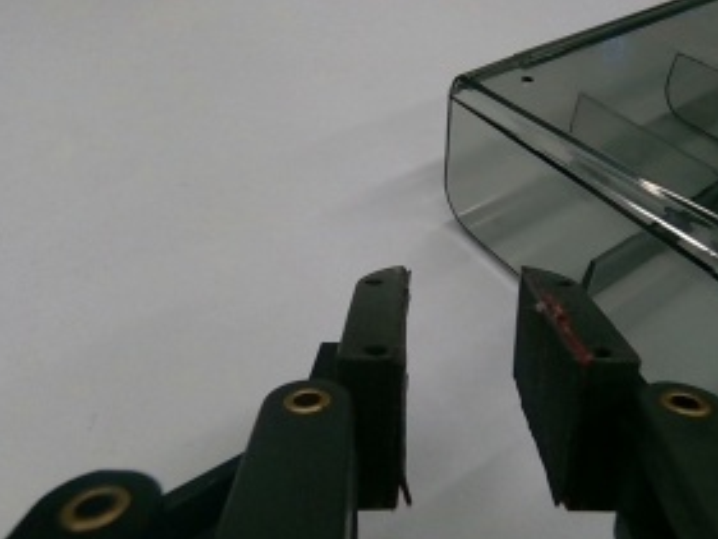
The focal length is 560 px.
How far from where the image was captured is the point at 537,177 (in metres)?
0.146

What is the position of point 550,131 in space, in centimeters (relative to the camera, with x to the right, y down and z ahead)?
(4.9, -3.5, 13.9)

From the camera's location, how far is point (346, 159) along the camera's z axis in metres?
0.218

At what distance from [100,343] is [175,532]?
0.115 meters

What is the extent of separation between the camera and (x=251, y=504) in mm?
55

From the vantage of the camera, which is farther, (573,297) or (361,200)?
(361,200)

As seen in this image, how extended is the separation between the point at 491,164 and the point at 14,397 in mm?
145

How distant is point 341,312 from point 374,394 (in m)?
0.092

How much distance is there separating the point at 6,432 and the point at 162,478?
4.4 centimetres

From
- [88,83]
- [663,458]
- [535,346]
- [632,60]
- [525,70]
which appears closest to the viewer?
[663,458]

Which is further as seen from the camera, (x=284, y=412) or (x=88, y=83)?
(x=88, y=83)

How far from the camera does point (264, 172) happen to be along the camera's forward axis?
21.4 centimetres

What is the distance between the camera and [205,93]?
0.254 metres

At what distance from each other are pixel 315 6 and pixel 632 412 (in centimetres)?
30.2

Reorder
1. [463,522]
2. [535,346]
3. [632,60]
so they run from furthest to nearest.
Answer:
[632,60]
[463,522]
[535,346]

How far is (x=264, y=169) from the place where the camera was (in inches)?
8.46

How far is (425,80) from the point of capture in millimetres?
257

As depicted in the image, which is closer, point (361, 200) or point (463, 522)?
point (463, 522)

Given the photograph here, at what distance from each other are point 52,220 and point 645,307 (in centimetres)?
19.0

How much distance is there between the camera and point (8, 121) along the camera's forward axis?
242 mm

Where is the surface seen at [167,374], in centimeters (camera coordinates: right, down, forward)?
(-5.2, 2.9, 15.6)

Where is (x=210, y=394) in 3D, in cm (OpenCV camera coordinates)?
(-3.9, 3.3, 15.1)

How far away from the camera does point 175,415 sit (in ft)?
0.483
